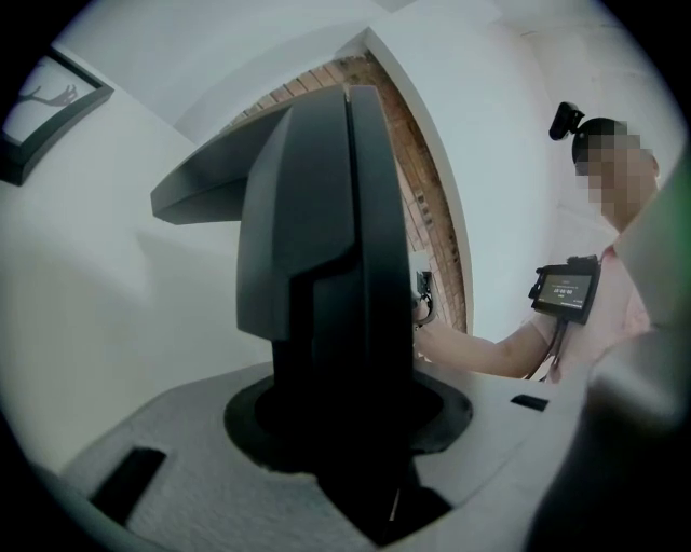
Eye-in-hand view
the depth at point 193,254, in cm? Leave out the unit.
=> 31.1
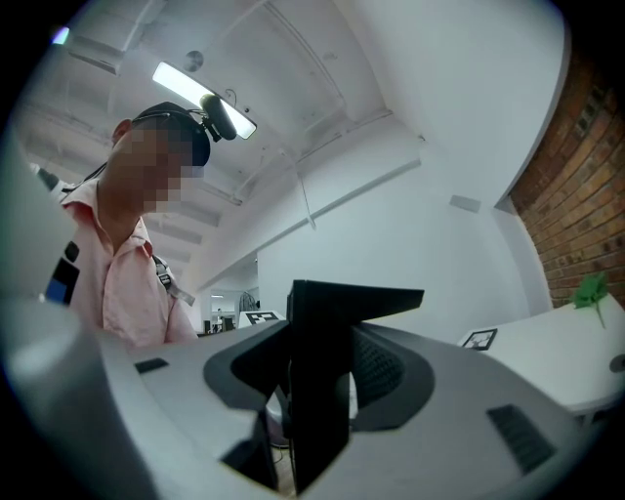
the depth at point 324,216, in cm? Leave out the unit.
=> 155.6
